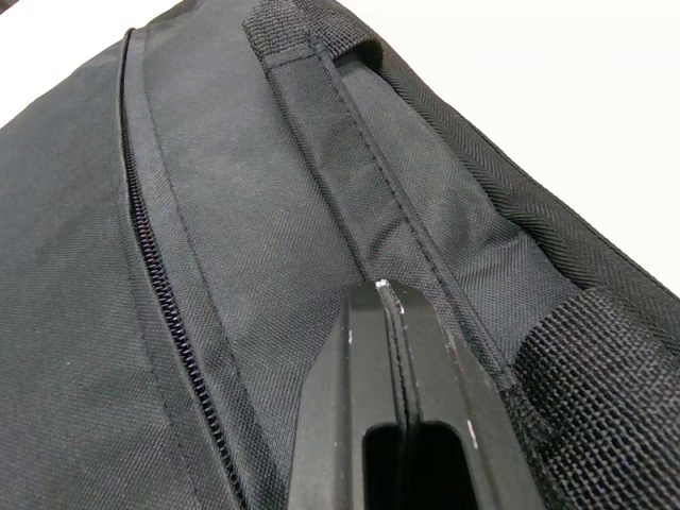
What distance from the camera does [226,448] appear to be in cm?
8.6

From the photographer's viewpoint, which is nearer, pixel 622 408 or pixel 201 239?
pixel 622 408

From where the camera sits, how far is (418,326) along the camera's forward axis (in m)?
0.072

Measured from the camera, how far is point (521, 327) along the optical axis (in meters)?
0.091

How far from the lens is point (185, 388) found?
0.092 meters

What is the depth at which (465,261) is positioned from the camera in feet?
0.325

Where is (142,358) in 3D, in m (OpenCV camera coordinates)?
(-0.047, 0.026, 0.100)

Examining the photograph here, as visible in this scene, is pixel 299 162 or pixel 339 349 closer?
pixel 339 349

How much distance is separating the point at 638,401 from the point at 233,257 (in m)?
0.090

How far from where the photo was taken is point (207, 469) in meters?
0.084

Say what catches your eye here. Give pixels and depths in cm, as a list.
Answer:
- strap handle (351, 137): 12.1 cm
- zipper (160, 276): 11.0 cm

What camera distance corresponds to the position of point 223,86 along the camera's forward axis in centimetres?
15.7

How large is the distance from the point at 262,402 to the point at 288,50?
0.358 ft

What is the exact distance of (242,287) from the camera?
102mm

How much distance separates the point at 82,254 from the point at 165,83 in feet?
0.274

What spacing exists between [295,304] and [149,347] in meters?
0.037

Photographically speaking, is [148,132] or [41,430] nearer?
[41,430]

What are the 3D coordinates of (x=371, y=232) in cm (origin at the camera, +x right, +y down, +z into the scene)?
(0.8, -0.5, 10.7)
